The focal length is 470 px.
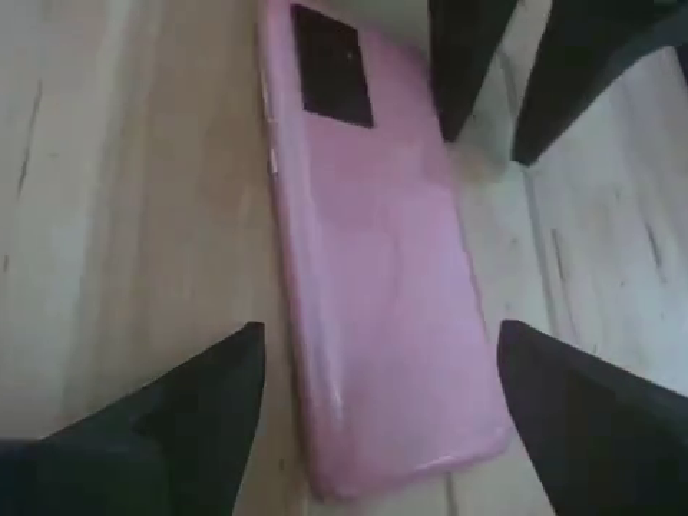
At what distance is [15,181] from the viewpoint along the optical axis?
0.094m

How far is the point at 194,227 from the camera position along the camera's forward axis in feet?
0.377

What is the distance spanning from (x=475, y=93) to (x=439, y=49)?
21 millimetres

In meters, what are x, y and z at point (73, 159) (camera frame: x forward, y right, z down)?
(0.103, -0.061, -0.022)

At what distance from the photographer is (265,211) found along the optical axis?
0.129 metres

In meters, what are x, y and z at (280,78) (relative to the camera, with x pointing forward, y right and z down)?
(0.135, -0.019, -0.052)

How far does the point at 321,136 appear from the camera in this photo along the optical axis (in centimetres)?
13.6

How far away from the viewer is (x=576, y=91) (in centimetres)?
18.8

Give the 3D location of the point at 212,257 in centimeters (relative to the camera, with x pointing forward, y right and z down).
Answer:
(11.5, -3.3, 0.0)

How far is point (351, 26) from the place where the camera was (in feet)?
0.524

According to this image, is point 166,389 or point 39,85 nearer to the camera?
point 166,389

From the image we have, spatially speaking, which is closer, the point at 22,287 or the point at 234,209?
the point at 22,287

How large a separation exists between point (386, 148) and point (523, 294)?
88 millimetres

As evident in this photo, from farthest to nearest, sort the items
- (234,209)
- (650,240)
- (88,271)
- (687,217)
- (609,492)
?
(687,217)
(650,240)
(234,209)
(88,271)
(609,492)

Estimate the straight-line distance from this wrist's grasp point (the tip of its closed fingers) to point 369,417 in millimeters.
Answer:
23

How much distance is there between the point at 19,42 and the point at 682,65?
0.617 m

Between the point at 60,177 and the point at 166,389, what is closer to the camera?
the point at 166,389

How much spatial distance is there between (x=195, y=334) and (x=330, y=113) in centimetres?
7.6

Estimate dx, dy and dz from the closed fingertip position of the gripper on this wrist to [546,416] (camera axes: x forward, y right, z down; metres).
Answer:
(-0.023, 0.029, 0.010)

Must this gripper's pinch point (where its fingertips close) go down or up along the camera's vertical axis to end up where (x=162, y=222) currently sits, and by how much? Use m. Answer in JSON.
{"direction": "up", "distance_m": 0.028}

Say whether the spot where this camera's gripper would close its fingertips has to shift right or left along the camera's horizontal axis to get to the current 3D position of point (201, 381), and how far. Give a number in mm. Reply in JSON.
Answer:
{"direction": "left", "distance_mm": 31}

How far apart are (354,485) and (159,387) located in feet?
0.198

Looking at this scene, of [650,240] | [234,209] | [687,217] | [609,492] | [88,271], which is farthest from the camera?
[687,217]

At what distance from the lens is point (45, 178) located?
0.098 meters

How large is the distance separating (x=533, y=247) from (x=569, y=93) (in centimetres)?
6.5

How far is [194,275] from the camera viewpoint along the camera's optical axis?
0.365ft

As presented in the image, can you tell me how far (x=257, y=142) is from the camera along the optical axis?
13.4 centimetres
